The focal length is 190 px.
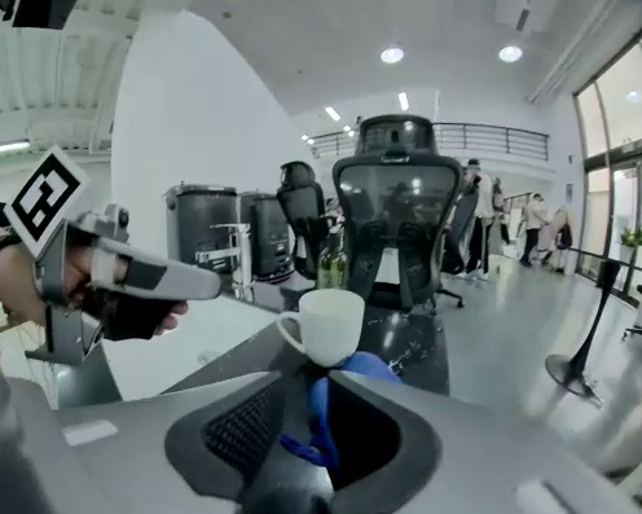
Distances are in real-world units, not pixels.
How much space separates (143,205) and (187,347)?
1.656m

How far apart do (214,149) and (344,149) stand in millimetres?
4612

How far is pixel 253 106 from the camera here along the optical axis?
236.2 centimetres

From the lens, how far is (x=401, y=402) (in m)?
0.063

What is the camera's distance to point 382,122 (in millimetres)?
652

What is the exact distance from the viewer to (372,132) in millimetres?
699

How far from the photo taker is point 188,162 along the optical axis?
5.206 ft

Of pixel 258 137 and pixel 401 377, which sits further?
pixel 258 137

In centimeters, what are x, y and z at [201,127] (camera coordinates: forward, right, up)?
(168.5, -122.8, 140.3)

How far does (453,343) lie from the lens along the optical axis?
3.563 ft

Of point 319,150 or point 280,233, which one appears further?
point 319,150

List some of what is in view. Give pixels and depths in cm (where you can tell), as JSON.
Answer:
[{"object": "mug", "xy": [330, 324], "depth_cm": 20.5}, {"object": "cloth", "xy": [319, 420]}]

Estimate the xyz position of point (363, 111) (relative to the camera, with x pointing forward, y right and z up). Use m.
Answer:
(5.130, 1.265, 4.289)

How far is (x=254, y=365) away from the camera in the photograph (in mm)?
223

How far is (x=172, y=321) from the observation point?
0.148 metres

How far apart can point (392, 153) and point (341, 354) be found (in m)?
0.692

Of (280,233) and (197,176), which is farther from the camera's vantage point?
(280,233)

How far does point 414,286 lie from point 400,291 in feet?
0.277
